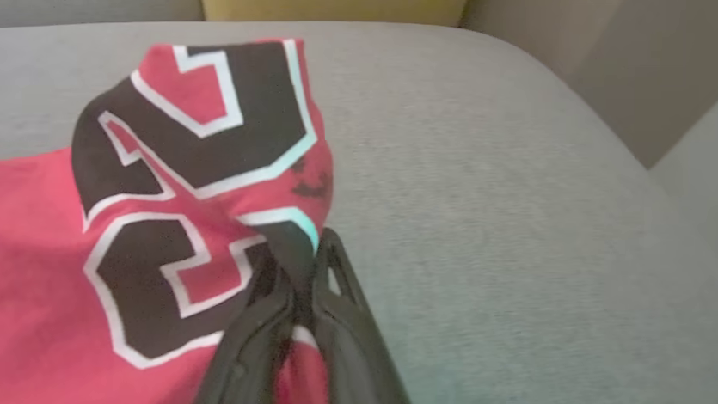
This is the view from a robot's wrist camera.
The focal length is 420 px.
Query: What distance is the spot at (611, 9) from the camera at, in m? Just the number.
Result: 0.394
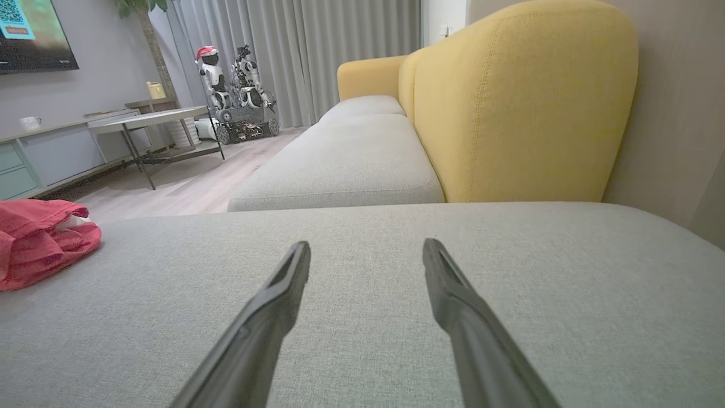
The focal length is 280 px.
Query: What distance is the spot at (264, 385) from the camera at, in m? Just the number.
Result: 0.067
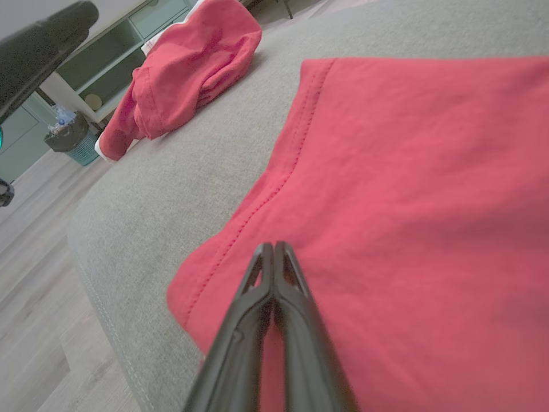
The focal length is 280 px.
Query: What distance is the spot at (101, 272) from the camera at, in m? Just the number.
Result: 0.267
